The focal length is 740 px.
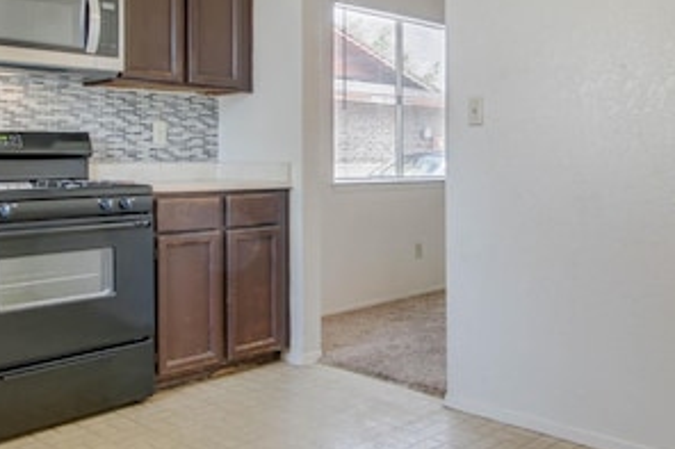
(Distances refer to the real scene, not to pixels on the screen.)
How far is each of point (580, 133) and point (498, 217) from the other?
493 millimetres

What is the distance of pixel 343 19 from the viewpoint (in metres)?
4.84

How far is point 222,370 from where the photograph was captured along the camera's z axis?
372 cm

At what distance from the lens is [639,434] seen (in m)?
2.57

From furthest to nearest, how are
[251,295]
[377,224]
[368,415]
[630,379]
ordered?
[377,224] > [251,295] > [368,415] > [630,379]

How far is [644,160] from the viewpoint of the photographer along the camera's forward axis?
96.5 inches

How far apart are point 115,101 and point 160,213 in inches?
29.1

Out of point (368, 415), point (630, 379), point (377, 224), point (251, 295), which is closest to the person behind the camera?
point (630, 379)

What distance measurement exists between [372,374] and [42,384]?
141 centimetres

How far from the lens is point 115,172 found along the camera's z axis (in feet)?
12.4

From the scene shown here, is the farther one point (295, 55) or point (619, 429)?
point (295, 55)

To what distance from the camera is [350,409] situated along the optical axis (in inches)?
125

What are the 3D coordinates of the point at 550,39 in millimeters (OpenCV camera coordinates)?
(804, -696, 2664)

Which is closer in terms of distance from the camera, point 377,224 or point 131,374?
point 131,374

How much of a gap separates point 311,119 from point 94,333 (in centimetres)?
137

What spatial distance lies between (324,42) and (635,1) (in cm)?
261

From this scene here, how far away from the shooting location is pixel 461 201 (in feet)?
9.95

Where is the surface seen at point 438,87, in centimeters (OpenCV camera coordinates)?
(78, -105, 552)

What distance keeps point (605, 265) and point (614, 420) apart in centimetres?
55

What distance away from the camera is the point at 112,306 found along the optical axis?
324cm

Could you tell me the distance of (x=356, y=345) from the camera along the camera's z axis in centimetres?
414

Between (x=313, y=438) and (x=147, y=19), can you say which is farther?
(x=147, y=19)

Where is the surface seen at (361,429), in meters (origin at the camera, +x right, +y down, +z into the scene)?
(0.10, 0.78, 2.95)
